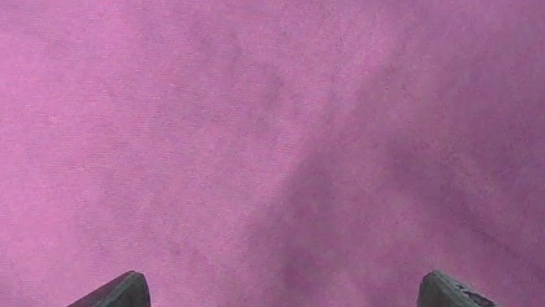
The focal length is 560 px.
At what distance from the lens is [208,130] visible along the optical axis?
235mm

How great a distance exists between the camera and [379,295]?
211 millimetres

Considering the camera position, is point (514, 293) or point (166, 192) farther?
point (166, 192)

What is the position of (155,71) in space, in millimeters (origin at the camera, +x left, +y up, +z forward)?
(49, 34, 243)

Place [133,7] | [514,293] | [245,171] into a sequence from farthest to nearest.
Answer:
[133,7]
[245,171]
[514,293]

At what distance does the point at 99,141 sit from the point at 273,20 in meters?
0.090

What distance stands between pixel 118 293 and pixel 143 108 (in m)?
0.131

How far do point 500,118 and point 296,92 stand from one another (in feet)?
0.259

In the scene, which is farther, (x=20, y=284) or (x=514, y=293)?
(x=20, y=284)

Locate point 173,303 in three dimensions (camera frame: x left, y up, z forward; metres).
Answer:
(0.041, -0.062, 0.227)

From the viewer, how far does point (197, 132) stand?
9.27 inches

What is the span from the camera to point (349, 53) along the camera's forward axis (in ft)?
0.745

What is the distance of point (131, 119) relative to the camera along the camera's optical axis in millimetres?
242

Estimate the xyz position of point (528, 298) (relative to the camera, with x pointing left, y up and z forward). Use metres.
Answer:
(-0.095, -0.054, 0.200)

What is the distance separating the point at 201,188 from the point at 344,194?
59 millimetres

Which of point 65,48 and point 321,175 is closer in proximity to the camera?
point 321,175

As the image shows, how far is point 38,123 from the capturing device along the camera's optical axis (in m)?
0.251

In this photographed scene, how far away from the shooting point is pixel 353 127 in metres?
0.222

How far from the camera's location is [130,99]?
0.800 ft

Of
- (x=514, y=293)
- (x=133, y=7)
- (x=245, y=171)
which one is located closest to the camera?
(x=514, y=293)

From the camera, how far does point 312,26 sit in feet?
0.760

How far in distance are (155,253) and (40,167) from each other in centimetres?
6.5

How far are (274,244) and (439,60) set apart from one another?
96 millimetres
